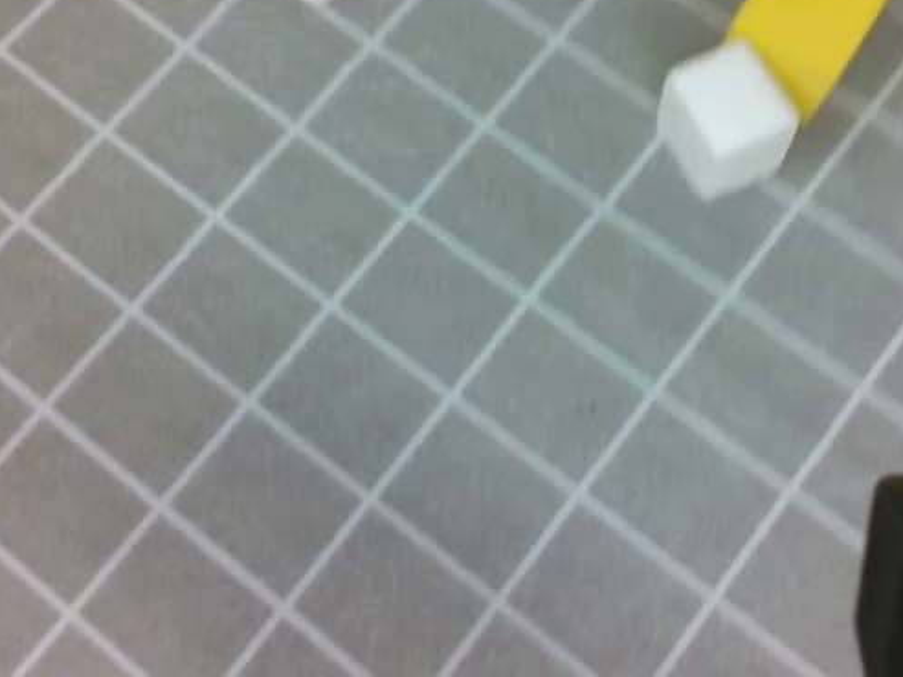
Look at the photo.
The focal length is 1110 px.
width of the white cube @ <727, 122> ... 4 cm.
distance camera to the white cube @ <727, 122> ... 34 cm.
